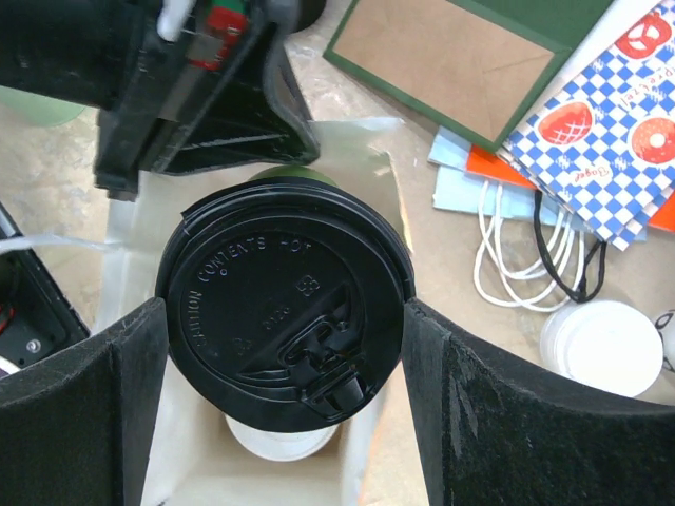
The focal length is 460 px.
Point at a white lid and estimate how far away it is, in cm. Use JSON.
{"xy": [609, 337], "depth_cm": 39.5}
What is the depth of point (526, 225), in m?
0.46
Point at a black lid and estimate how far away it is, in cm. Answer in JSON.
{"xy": [286, 285], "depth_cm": 14.3}
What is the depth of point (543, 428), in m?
0.07
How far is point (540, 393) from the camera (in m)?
0.07
